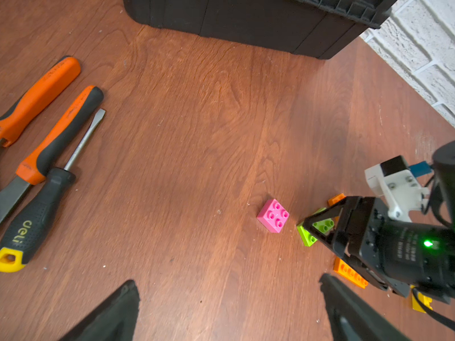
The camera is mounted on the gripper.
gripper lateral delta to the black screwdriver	left: 17 cm
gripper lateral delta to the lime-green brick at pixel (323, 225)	right: 14 cm
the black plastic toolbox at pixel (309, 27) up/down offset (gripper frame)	up: 15 cm
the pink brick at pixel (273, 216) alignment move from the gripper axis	right: 6 cm, down: 7 cm
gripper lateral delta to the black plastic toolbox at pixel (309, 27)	right: 12 cm
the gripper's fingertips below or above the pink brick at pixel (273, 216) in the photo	below
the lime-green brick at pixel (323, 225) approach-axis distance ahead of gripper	17 cm
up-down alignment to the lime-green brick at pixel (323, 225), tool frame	down: 11 cm
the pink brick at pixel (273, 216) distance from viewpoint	26 cm
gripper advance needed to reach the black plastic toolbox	31 cm
